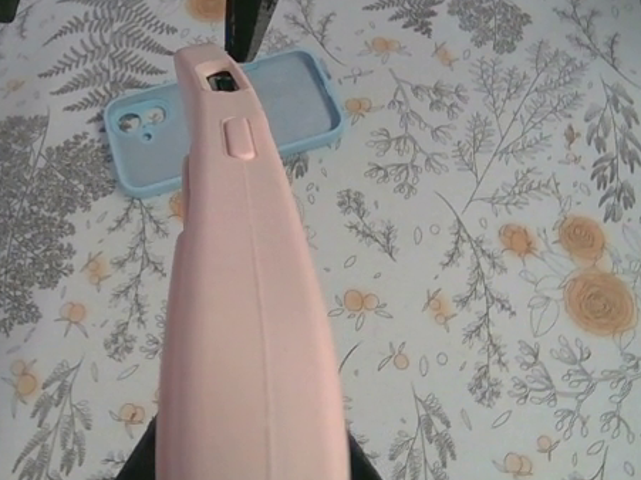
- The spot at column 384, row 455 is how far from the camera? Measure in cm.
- 33.4 cm
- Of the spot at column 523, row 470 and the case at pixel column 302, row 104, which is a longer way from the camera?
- the case at pixel column 302, row 104
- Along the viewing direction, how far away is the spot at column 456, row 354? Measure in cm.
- 35.9 cm
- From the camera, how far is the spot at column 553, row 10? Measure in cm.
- 46.8 cm
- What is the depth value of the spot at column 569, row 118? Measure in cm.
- 43.0 cm
